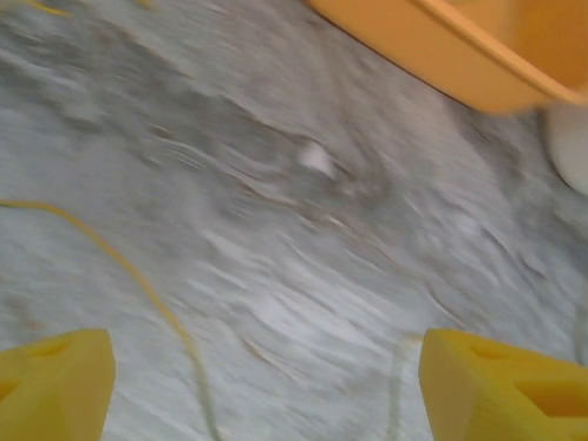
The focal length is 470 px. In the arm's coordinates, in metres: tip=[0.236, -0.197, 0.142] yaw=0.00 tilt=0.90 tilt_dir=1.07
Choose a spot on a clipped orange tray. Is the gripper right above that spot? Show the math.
Clipped orange tray: pixel (481, 2)
Spot straight below the gripper: (111, 339)
Error right in the picture ≈ 0.277 m
Error up in the picture ≈ 0.269 m
Picture right, in the arm's axes = (cos(yaw), sin(yaw)) = (cos(0.00), sin(0.00)) = (1.000, 0.000)
Picture up, in the arm's axes = (-sin(yaw), cos(yaw)) = (0.000, 1.000)
Move = error right × picture right + error up × picture up = 0.277 × (1.000, 0.000) + 0.269 × (0.000, 1.000) = (0.277, 0.269) m
New position = tip + move = (0.236, -0.197) + (0.277, 0.269) = (0.513, 0.072) m
Distance to move = √(0.277² + 0.269²) = 0.386 m
Lined up (within 0.02 m)? 0.386 ≥ 0.02, so no
